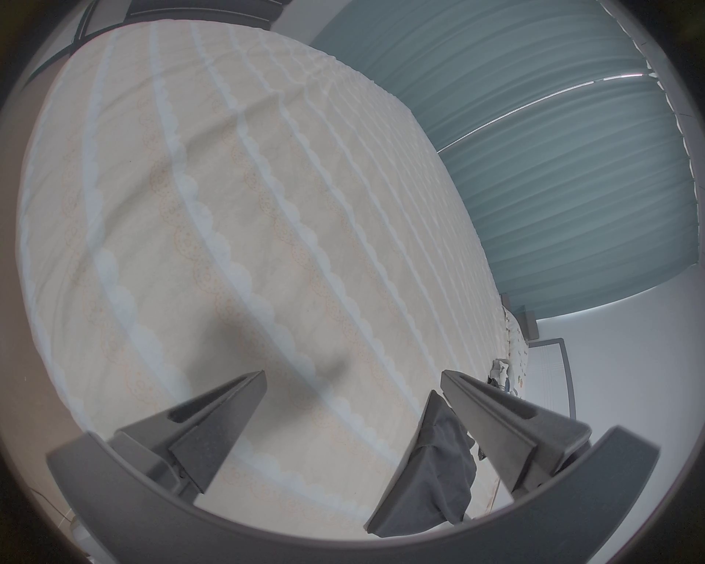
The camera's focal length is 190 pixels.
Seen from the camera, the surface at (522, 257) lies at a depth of 120.3 cm.
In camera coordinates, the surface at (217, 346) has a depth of 10.5 cm.
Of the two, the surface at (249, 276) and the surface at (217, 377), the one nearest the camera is the surface at (217, 377).
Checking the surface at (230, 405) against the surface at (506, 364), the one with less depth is the surface at (230, 405).
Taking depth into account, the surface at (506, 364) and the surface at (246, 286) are 91.7 cm apart.
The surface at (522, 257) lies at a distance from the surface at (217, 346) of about 184.4 cm.
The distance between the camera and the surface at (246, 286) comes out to 12.8 cm.
